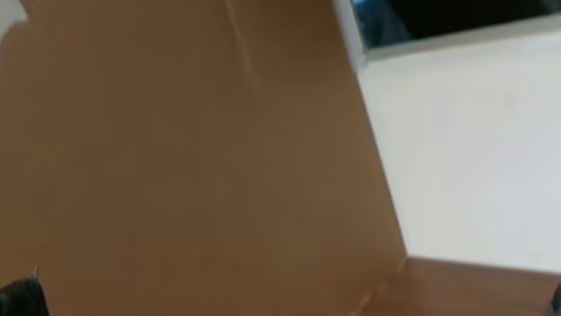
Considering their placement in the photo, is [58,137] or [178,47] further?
[178,47]

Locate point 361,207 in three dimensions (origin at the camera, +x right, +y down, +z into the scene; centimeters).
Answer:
(13.1, 7.9, 84.6)

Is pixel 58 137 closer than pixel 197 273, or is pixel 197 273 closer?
pixel 58 137

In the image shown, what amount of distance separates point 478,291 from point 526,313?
9.0cm

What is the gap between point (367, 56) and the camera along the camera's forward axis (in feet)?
2.73

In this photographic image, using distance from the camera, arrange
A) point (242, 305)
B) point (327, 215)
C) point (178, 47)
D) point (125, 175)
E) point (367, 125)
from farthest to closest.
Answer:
point (367, 125) > point (327, 215) > point (242, 305) > point (178, 47) > point (125, 175)

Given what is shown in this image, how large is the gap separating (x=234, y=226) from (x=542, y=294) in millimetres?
457

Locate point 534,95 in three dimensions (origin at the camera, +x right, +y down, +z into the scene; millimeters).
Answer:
(343, -84, 685)

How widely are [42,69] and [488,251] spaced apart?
2.284 feet

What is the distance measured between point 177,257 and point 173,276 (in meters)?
0.02

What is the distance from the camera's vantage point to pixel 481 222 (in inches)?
32.36

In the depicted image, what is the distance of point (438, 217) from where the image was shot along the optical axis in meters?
0.87

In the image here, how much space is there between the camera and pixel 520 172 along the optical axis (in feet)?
2.44

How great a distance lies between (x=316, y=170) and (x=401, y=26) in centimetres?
26.3

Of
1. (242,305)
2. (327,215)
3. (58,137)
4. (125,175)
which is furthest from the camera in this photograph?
(327,215)

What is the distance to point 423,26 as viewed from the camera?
0.77 meters

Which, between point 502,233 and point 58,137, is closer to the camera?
point 58,137

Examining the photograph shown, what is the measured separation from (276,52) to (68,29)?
284mm

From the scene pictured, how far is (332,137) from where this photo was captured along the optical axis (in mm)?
795

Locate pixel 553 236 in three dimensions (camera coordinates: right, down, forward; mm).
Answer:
(400, 115, 755)

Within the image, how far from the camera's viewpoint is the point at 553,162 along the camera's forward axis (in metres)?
0.71

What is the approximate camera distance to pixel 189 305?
2.021 ft

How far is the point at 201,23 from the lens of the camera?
24.38 inches
